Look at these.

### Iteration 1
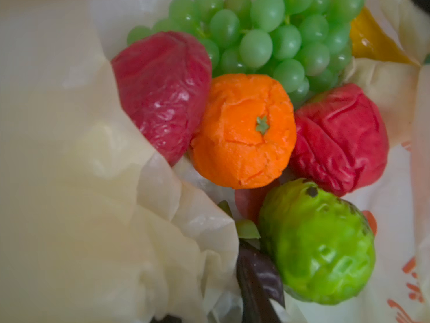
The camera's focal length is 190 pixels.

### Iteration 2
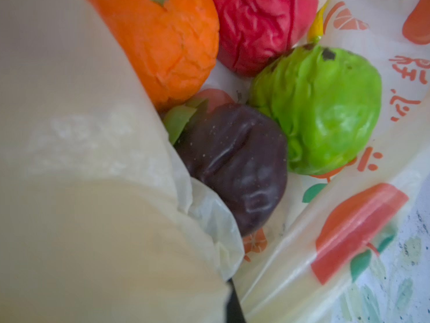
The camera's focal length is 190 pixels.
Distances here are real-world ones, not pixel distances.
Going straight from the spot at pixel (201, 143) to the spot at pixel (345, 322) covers 18.6 cm.
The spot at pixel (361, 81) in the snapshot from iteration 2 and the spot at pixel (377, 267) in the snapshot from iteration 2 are 18.1 cm apart.
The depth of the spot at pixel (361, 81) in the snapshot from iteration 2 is 9.5 cm.
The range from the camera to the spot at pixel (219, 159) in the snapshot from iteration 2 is 8.4 cm.
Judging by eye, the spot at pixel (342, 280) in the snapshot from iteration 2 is 9.1 cm from the camera.
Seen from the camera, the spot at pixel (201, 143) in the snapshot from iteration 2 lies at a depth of 8.8 cm.
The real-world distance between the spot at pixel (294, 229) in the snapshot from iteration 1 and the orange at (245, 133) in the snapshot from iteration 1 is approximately 5.5 cm.
